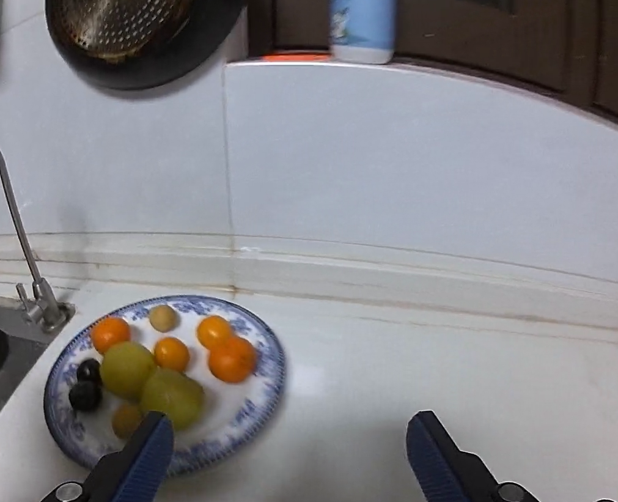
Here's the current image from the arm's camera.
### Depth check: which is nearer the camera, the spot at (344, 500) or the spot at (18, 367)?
the spot at (344, 500)

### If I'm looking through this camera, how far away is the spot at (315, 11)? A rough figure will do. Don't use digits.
thirty-four centimetres

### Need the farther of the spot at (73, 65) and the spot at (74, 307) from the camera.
the spot at (74, 307)

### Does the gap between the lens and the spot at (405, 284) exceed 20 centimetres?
yes

